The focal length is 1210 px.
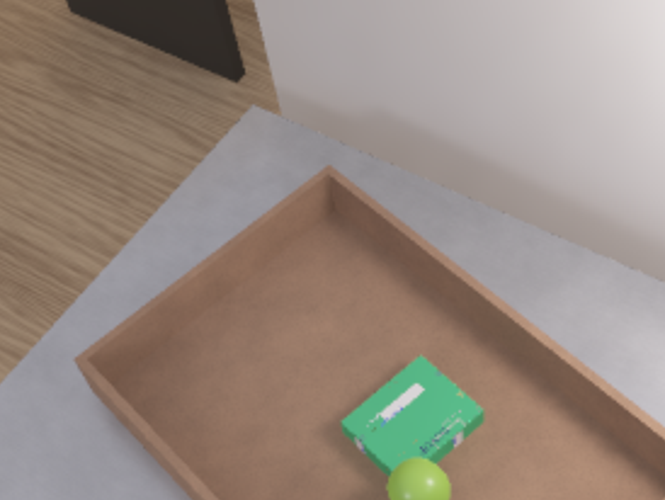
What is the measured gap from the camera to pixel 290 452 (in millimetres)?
1378

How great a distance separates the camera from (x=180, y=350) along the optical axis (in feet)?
4.865

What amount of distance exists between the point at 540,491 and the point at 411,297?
300mm

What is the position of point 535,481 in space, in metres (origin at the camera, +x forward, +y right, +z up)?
(1.316, 0.222, -0.254)

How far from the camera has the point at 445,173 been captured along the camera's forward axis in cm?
167.6

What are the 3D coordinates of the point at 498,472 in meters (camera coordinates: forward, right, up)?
(1.329, 0.184, -0.246)

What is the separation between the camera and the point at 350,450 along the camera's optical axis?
1369 millimetres

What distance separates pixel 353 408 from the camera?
1401mm

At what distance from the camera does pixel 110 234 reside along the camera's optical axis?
2681 millimetres

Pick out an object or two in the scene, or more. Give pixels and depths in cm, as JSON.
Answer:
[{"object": "box", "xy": [413, 418], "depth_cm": 135.1}]

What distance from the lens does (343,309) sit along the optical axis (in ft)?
4.879

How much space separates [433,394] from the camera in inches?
53.79
